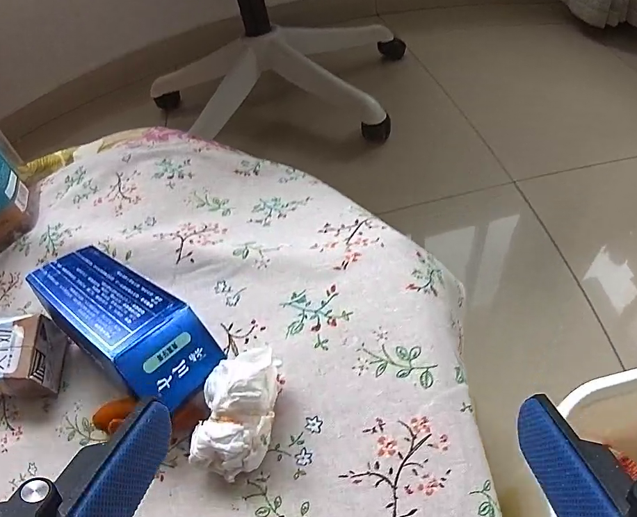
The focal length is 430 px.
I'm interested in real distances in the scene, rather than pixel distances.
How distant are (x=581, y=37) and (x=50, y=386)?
134.5cm

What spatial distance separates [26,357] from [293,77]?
660 mm

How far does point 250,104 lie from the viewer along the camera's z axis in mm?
877

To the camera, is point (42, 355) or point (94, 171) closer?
point (42, 355)

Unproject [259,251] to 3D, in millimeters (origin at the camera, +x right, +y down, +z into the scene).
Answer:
(-40, -5, 285)

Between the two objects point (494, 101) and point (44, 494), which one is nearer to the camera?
point (44, 494)

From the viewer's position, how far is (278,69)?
0.748 metres

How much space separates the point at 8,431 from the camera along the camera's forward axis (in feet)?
0.775

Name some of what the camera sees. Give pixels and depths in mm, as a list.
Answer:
- tissue (240, 413): 190 mm

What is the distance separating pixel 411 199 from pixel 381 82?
1.158 feet

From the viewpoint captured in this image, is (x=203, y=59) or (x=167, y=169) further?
(x=203, y=59)

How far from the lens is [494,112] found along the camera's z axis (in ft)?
2.473

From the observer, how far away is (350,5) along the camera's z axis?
42.01 inches

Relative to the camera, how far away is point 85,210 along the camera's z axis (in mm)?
347

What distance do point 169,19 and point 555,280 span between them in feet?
3.693

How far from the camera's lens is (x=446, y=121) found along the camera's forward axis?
0.751m

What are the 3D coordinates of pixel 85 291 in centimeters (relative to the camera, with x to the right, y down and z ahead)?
(-13.9, 1.8, 22.8)

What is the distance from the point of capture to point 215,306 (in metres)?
0.269
